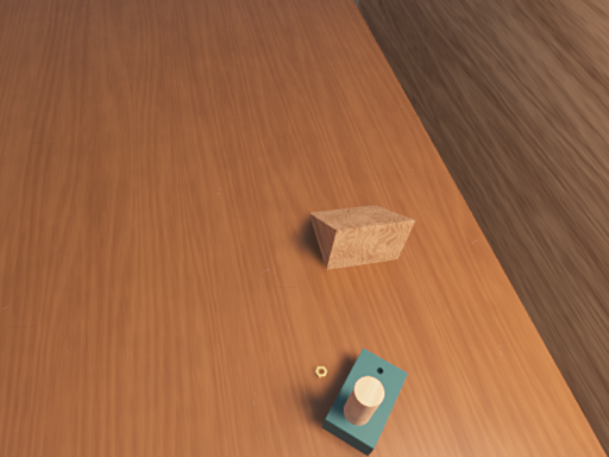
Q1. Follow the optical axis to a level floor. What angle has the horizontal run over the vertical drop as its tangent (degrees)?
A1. 38°

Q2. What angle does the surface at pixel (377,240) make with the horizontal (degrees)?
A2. 90°

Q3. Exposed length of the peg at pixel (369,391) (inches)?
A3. 2.0 inches

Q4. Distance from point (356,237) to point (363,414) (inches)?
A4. 7.0 inches

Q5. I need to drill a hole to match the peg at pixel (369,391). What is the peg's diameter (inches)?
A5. 0.9 inches

